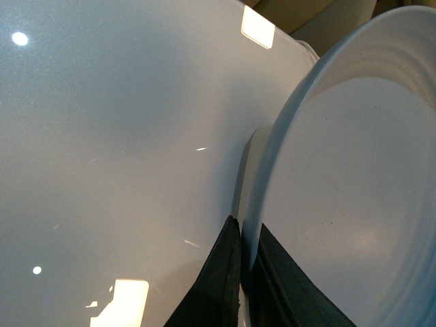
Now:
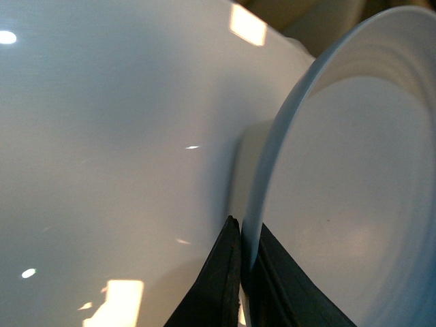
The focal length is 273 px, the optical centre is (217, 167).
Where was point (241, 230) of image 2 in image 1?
on the gripper
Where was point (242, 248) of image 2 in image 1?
on the gripper
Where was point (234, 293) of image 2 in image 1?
on the gripper
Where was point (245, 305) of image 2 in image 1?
on the gripper
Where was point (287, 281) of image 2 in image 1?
on the gripper
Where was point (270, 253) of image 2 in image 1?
on the gripper
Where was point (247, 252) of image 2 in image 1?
on the gripper
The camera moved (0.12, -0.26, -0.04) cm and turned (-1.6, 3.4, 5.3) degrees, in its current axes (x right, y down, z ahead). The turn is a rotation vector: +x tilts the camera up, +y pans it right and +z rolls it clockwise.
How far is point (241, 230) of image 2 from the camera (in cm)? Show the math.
In image 1: it moves with the camera, so can't triangulate
Estimated depth ≈ 9.0 cm
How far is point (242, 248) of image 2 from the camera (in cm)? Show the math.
In image 1: it moves with the camera, so can't triangulate
Estimated depth ≈ 8.5 cm
